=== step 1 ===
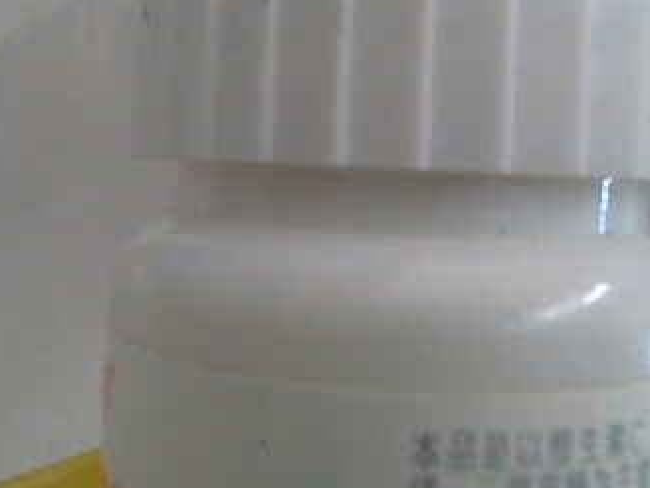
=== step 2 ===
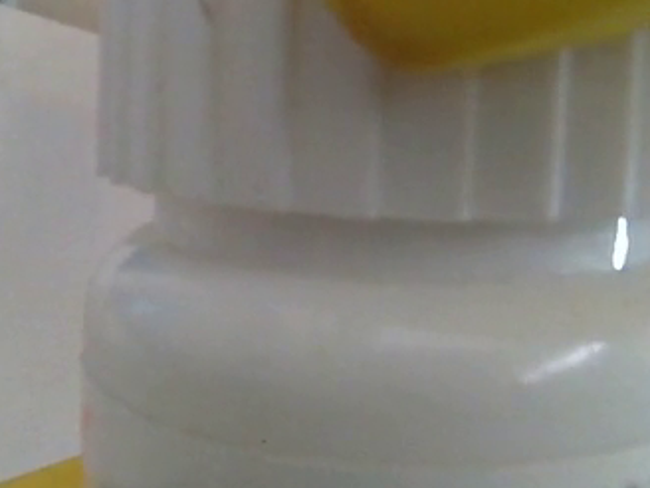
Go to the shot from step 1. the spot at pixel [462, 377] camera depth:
4.1 cm
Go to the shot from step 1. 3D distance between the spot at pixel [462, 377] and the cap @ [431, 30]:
1.8 cm
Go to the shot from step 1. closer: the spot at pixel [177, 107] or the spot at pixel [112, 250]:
the spot at pixel [177, 107]
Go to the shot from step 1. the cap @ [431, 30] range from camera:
3.9 cm
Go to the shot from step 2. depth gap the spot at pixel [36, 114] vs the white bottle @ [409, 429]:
50.7 cm
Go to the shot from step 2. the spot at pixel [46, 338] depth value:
39.1 cm
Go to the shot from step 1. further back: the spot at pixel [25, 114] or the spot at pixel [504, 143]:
the spot at pixel [25, 114]
